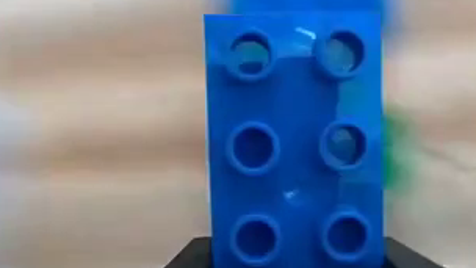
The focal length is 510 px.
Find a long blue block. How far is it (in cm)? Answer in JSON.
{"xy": [293, 184], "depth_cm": 8.9}
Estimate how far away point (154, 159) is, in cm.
22.1
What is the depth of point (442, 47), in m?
0.208
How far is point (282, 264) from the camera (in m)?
0.089
